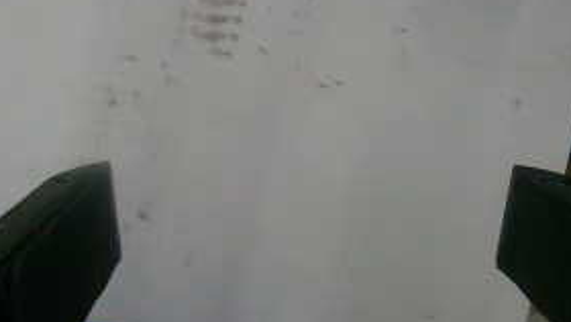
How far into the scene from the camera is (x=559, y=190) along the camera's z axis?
82 mm

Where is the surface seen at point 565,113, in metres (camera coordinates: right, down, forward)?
(0.178, -0.031, 0.288)

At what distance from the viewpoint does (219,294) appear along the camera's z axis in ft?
0.959

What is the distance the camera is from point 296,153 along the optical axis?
11.33 inches

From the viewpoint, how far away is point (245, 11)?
283mm

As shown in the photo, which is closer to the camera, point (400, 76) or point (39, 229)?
point (39, 229)

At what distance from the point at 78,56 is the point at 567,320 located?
29.3 centimetres

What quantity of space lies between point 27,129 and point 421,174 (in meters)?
0.261

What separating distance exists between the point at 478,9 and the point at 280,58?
129mm

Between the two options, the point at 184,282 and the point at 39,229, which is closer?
the point at 39,229

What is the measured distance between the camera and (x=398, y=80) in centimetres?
28.6

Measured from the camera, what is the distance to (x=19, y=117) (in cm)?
28.6

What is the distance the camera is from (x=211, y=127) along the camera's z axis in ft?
0.940

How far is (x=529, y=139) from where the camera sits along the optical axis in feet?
0.946

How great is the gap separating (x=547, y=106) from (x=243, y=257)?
0.217 metres

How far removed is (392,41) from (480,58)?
2.22 inches

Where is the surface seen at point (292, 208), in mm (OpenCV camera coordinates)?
(4, 31, 289)

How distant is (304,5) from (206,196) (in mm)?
139

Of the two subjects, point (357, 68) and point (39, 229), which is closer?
point (39, 229)

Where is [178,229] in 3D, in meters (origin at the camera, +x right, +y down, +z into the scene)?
(-0.071, 0.045, 0.290)

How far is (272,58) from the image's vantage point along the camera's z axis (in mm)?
285
